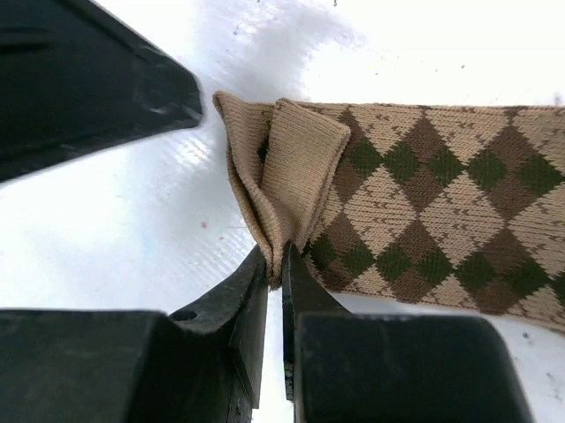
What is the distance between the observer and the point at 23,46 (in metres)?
0.066

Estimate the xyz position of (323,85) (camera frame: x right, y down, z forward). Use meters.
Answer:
(0.017, -0.054, 0.147)

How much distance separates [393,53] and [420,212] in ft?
0.210

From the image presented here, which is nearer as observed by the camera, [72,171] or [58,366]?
[58,366]

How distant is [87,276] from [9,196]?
79mm

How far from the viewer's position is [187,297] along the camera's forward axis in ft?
0.595

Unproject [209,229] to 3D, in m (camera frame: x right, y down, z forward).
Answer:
(-0.036, 0.009, 0.173)

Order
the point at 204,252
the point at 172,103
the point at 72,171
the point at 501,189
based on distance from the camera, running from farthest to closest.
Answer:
the point at 72,171, the point at 204,252, the point at 501,189, the point at 172,103

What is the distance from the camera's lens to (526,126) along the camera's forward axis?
12.0 cm

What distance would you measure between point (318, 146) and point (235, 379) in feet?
0.329

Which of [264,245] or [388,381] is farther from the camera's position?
[264,245]

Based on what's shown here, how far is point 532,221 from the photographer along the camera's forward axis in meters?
0.121

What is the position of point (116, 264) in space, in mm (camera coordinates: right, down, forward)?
(-94, 30, 197)

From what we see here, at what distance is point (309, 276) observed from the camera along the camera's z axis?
10.4cm

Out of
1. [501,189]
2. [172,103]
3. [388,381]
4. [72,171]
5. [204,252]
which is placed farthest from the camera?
[72,171]

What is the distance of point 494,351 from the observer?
0.032m

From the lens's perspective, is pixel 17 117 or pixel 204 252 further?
pixel 204 252

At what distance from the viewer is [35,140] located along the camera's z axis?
7.1 centimetres

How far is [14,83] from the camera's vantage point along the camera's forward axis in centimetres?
6.7

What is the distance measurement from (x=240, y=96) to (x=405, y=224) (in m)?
0.093

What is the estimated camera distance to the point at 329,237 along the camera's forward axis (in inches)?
5.80

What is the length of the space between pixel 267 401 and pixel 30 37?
0.163 m

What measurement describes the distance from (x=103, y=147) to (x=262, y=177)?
0.248ft
